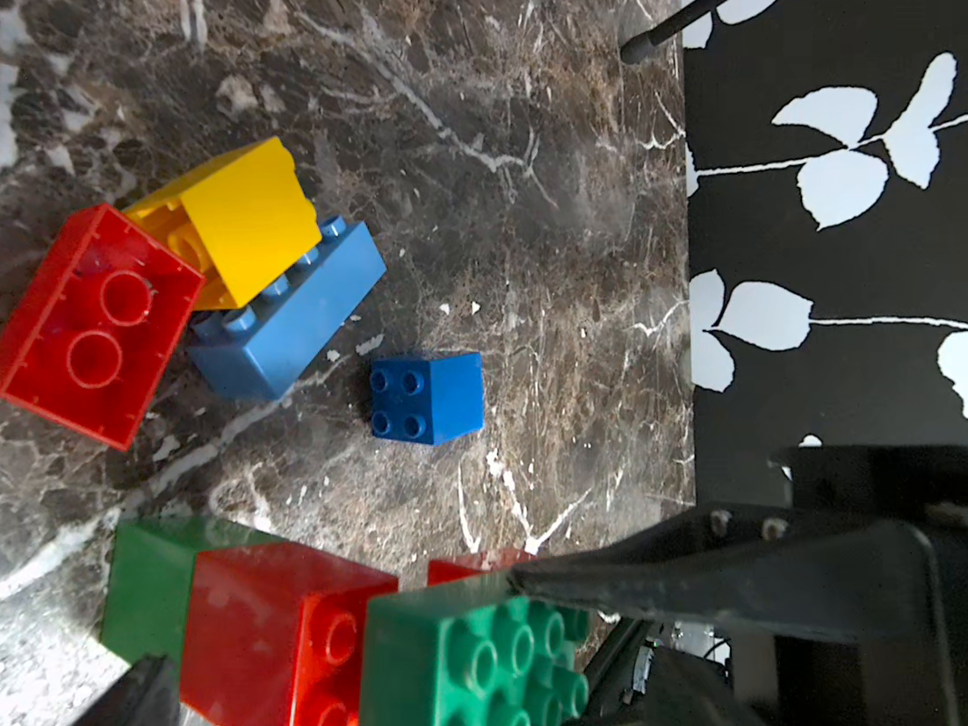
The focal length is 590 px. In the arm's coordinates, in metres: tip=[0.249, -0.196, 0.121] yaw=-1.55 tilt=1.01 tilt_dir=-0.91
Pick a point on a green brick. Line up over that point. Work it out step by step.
Green brick: pixel (146, 588)
Spot straight below the gripper: (215, 605)
Gap right in the picture ≈ 0.004 m
Gap up in the picture ≈ -0.005 m (measured parallel to the ground, though from here the point appears above the landing spot)
Picture right, in the arm's axes = (cos(yaw), sin(yaw)) = (cos(-1.55), sin(-1.55)) = (0.021, -1.000)
Picture up, in the arm's axes = (-sin(yaw), cos(yaw)) = (1.000, 0.021)
Move = gap right × picture right + gap up × picture up = 0.004 × (0.021, -1.000) + (-0.005) × (1.000, 0.021) = (-0.005, -0.004) m
Target = tip + move = (0.249, -0.196) + (-0.005, -0.004) = (0.244, -0.200) m
Length of the move = √((-0.005)² + (-0.004)²) = 0.006 m
Lined up to begin with (within 0.02 m)? 0.006 < 0.02, so yes
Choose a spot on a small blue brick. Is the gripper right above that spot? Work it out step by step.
Small blue brick: pixel (429, 394)
Spot straight below the gripper: (215, 605)
Gap right in the picture ≈ 0.112 m
Gap up in the picture ≈ 0.040 m
Picture right, in the arm's axes = (cos(yaw), sin(yaw)) = (cos(-1.55), sin(-1.55)) = (0.021, -1.000)
Picture up, in the arm's axes = (-sin(yaw), cos(yaw)) = (1.000, 0.021)
Move = gap right × picture right + gap up × picture up = 0.112 × (0.021, -1.000) + 0.040 × (1.000, 0.021) = (0.042, -0.111) m
Target = tip + move = (0.249, -0.196) + (0.042, -0.111) = (0.291, -0.307) m
Length of the move = √(0.042² + (-0.111)²) = 0.119 m
Lined up (within 0.02 m)? 0.119 ≥ 0.02, so no
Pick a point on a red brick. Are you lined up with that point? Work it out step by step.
Red brick: pixel (95, 323)
Spot straight below the gripper: (215, 605)
Gap right in the picture ≈ -0.011 m
Gap up in the picture ≈ 0.057 m
Picture right, in the arm's axes = (cos(yaw), sin(yaw)) = (cos(-1.55), sin(-1.55)) = (0.021, -1.000)
Picture up, in the arm's axes = (-sin(yaw), cos(yaw)) = (1.000, 0.021)
Move = gap right × picture right + gap up × picture up = -0.011 × (0.021, -1.000) + 0.057 × (1.000, 0.021) = (0.057, 0.012) m
Target = tip + move = (0.249, -0.196) + (0.057, 0.012) = (0.306, -0.184) m
Length of the move = √(0.057² + 0.012²) = 0.058 m
Lined up (within 0.02 m)? 0.058 ≥ 0.02, so no
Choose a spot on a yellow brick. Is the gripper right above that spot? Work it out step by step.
Yellow brick: pixel (247, 218)
Spot straight below the gripper: (215, 605)
Gap right in the picture ≈ 0.023 m
Gap up in the picture ≈ 0.087 m
Picture right, in the arm's axes = (cos(yaw), sin(yaw)) = (cos(-1.55), sin(-1.55)) = (0.021, -1.000)
Picture up, in the arm's axes = (-sin(yaw), cos(yaw)) = (1.000, 0.021)
Move = gap right × picture right + gap up × picture up = 0.023 × (0.021, -1.000) + 0.087 × (1.000, 0.021) = (0.087, -0.021) m
Target = tip + move = (0.249, -0.196) + (0.087, -0.021) = (0.336, -0.217) m
Length of the move = √(0.087² + (-0.021)²) = 0.089 m
Lined up (within 0.02 m)? 0.089 ≥ 0.02, so no
